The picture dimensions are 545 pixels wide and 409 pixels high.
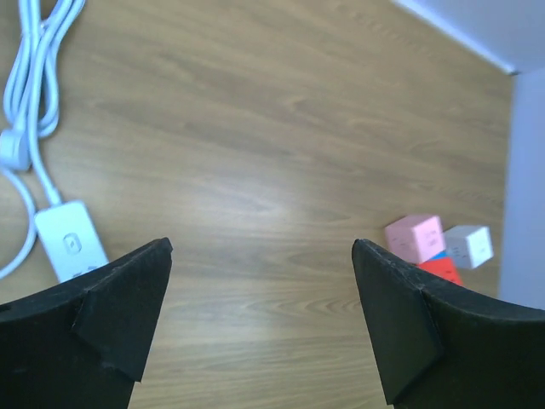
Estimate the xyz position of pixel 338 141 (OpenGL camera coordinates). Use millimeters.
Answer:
(96, 101, -502)

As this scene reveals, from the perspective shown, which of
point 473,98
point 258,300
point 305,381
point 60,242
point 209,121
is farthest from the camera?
point 473,98

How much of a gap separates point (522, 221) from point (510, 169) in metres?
0.117

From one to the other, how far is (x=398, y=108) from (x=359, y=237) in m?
0.233

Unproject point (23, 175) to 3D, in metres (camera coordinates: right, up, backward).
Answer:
(-0.243, 0.033, -0.318)

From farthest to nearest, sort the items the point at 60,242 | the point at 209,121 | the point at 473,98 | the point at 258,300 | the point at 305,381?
the point at 473,98 > the point at 305,381 > the point at 258,300 > the point at 209,121 > the point at 60,242

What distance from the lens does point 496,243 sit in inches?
27.55

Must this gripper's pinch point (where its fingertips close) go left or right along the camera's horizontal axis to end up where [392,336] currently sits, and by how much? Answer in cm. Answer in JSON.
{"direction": "right", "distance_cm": 4.3}

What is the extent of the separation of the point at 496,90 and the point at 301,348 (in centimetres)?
67.5

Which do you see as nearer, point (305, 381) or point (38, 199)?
point (38, 199)

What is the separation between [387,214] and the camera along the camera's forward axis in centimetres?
54.8

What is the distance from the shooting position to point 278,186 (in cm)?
45.2

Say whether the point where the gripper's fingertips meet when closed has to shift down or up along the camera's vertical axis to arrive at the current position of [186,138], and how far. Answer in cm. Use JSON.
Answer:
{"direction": "up", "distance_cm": 10.0}

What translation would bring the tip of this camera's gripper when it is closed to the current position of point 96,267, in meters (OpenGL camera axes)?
(-0.168, -0.040, -0.174)

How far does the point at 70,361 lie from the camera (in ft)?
0.255

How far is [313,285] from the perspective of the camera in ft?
1.568

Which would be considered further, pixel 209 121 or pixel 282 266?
pixel 282 266

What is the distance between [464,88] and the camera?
0.655 meters

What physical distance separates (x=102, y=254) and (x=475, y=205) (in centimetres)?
67.0

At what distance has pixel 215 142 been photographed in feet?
1.350

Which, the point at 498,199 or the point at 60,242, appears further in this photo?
the point at 498,199

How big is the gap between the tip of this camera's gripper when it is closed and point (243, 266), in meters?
0.285

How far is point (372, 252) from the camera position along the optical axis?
0.125 metres

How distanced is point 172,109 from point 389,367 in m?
0.362

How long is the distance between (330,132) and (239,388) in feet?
1.222

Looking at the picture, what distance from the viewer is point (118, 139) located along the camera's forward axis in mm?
359

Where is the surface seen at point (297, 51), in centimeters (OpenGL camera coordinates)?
(3.2, 22.3, -47.0)
